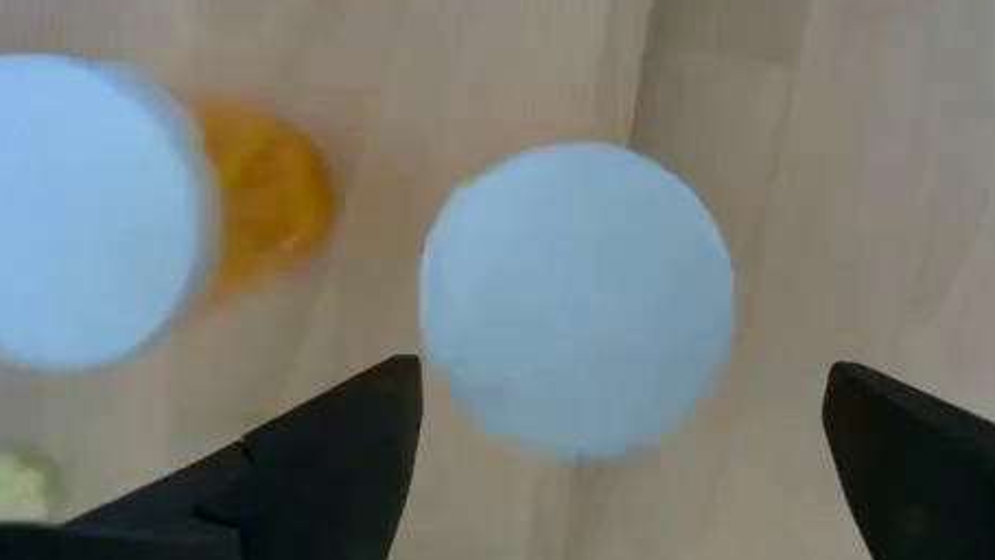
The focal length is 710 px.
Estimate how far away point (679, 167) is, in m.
0.21
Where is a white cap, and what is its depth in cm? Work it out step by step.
Location: (47, 211)
Opposite edges: (49, 55), (49, 368)
Span in the image = 368 - 55 = 313 px
True span: about 4.5 cm
Distance = focal length * true span / span in the image = 710 * 4.5 / 313 = 10.2 cm
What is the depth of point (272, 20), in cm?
15.9
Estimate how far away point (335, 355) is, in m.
0.17
